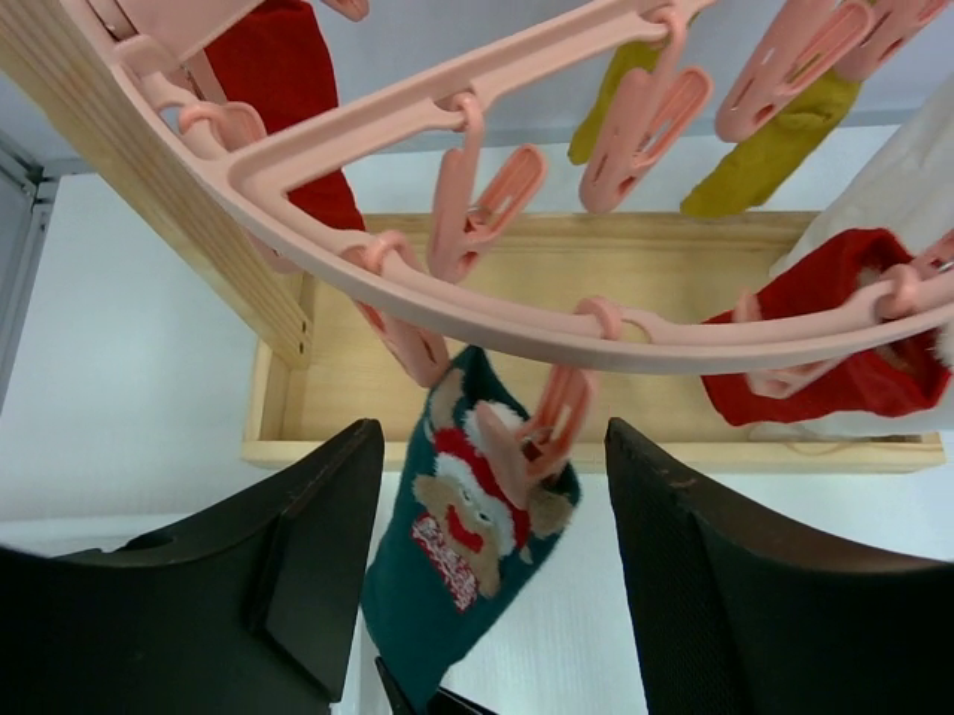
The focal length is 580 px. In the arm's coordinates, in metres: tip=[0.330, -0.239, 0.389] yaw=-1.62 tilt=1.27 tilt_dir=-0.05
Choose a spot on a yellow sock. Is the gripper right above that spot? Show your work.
Yellow sock: pixel (747, 178)
Spot straight below the gripper: (493, 553)
Error right in the image ~ 0.203 m
Error up in the image ~ 0.271 m
Image right, in the arm's axes = (cos(yaw), sin(yaw)) = (cos(-1.62), sin(-1.62)) = (-0.049, -0.999)
Image up, in the arm's axes = (-sin(yaw), cos(yaw)) = (0.999, -0.049)
Move = error right * image right + error up * image up = 0.203 * (-0.049, -0.999) + 0.271 * (0.999, -0.049) = (0.261, -0.216) m
Target = tip + move = (0.330, -0.239) + (0.261, -0.216) = (0.591, -0.455) m
Distance to move = sqrt(0.261**2 + (-0.216)**2) = 0.339 m
Lined up (within 0.02 m)? 0.339 >= 0.02, so no
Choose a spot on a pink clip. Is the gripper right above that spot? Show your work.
Pink clip: pixel (810, 36)
Spot straight below the gripper: (493, 553)
Error right in the image ~ 0.104 m
Error up in the image ~ 0.127 m
Image right, in the arm's axes = (cos(yaw), sin(yaw)) = (cos(-1.62), sin(-1.62)) = (-0.049, -0.999)
Image up, in the arm's axes = (-sin(yaw), cos(yaw)) = (0.999, -0.049)
Move = error right * image right + error up * image up = 0.104 * (-0.049, -0.999) + 0.127 * (0.999, -0.049) = (0.122, -0.110) m
Target = tip + move = (0.330, -0.239) + (0.122, -0.110) = (0.452, -0.349) m
Distance to move = sqrt(0.122**2 + (-0.110)**2) = 0.164 m
Lined up (within 0.02 m)? 0.164 >= 0.02, so no
